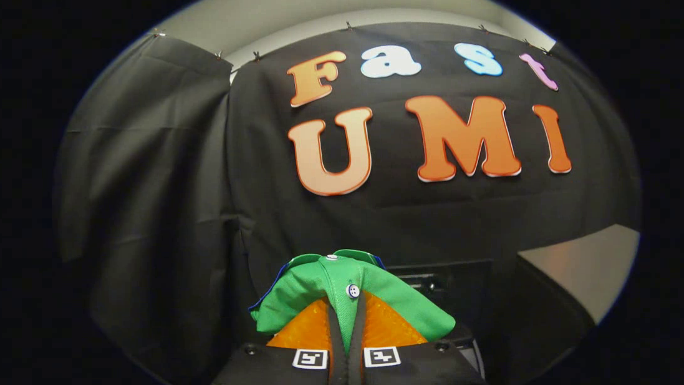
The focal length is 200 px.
Q: Which is closer: the green shirt near (341,288), the dark machine near (441,284)?
A: the green shirt
Q: Give me the range from the camera to point (319,160). A rough figure will do. Say it as you would aloud.
A: seventy-six centimetres
Q: Is point (297,181) nearer than 100 centimetres to the camera or not?
A: yep
Q: Give me the direct distance from the green shirt near (341,288) to the dark machine near (441,284). A rough figure will do. Say it as you would aloud.
A: sixty-seven centimetres
Q: So how far away from us is point (448,254) in this picture? A rough figure will do. Say it as you would aloud.
A: fifty-nine centimetres
Q: Estimate the distance from the camera to point (286,186). A rough figure will do. Say it as you would aloud.
A: eighty-two centimetres
